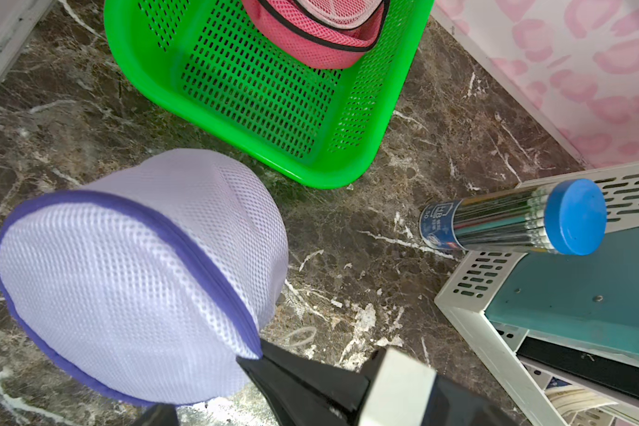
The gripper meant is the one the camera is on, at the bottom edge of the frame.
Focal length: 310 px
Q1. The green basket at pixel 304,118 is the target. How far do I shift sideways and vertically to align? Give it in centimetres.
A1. left: 2.5 cm; up: 4.2 cm

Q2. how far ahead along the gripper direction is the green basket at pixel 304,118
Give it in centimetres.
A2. 36.8 cm

